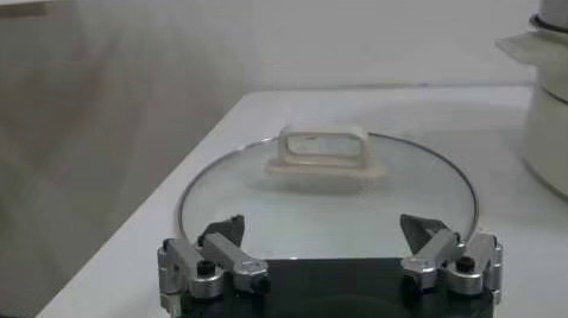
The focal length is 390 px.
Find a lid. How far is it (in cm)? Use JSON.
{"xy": [321, 186], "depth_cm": 39.8}
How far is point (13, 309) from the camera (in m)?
1.10
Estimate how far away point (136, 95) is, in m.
0.79
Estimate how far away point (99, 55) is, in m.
0.76
